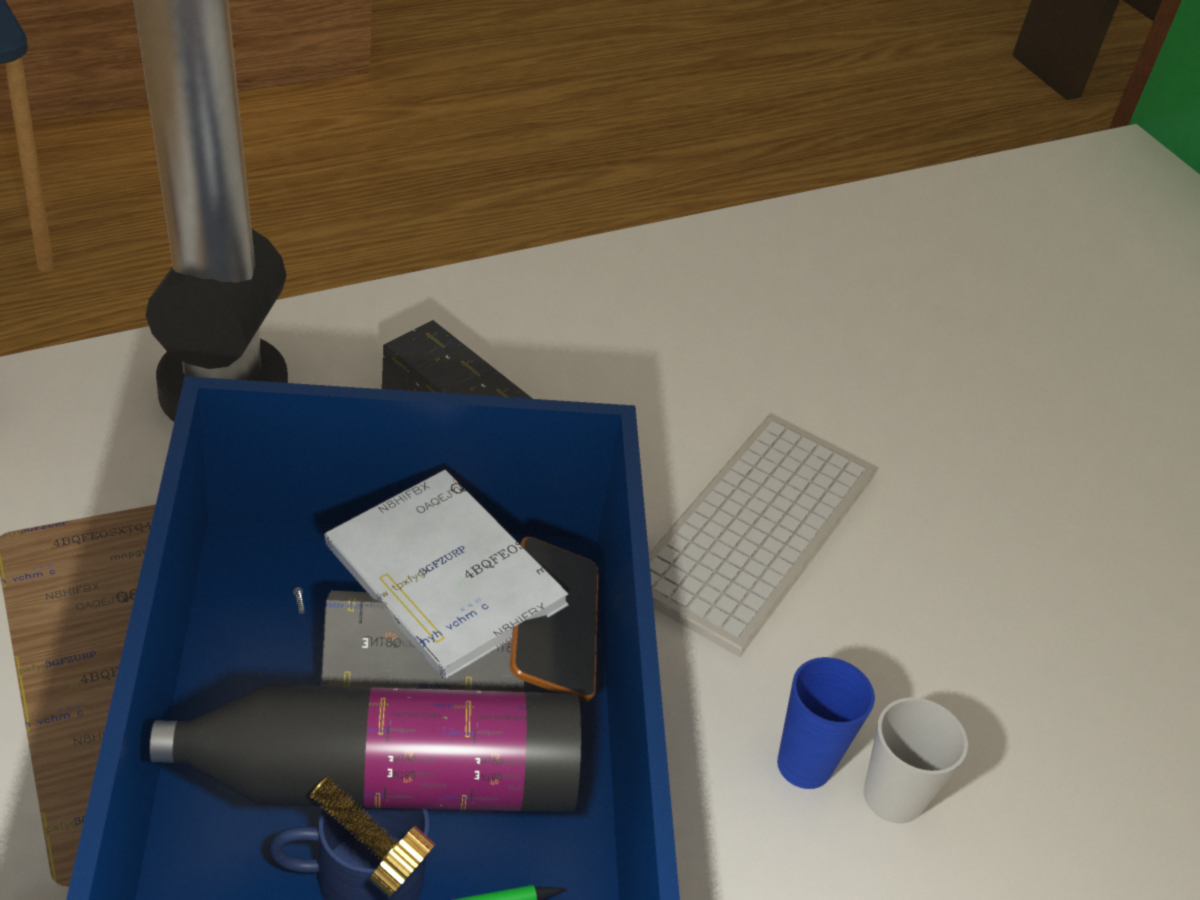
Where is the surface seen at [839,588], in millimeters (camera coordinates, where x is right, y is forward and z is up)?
(234, 1478, -135)

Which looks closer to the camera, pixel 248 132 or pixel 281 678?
pixel 281 678

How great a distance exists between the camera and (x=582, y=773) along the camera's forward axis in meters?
1.28

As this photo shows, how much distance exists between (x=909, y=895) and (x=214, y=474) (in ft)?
2.35

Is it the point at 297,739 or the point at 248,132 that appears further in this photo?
the point at 248,132

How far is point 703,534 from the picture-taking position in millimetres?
1483

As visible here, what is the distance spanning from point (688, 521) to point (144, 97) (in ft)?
6.97

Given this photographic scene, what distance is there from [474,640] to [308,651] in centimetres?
20.0

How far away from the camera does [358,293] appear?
5.594ft

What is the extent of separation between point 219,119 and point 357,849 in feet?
2.05

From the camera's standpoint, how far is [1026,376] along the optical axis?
1.75 meters

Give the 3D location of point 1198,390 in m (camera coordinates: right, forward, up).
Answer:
(0.702, 1.776, 0.070)

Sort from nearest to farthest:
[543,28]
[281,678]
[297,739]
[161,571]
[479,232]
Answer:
[297,739]
[161,571]
[281,678]
[479,232]
[543,28]

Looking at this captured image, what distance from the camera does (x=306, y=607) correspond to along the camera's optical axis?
1.37m

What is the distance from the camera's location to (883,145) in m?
3.44

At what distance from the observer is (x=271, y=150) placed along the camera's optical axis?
3122mm

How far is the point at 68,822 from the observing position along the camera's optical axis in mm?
1194
